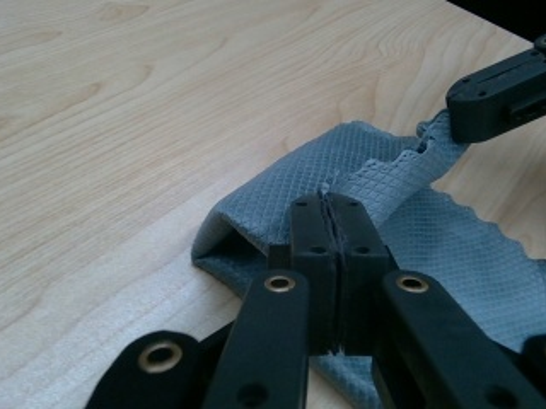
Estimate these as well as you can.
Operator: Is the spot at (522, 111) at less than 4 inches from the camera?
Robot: No
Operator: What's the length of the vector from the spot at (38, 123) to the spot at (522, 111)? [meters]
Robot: Approximately 0.216 meters
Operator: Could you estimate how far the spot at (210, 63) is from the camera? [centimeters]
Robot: Approximately 24.2 centimeters
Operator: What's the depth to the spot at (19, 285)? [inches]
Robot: Approximately 5.3 inches
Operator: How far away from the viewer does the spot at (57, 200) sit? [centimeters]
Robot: Approximately 15.8 centimeters
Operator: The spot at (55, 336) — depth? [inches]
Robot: Approximately 4.9 inches
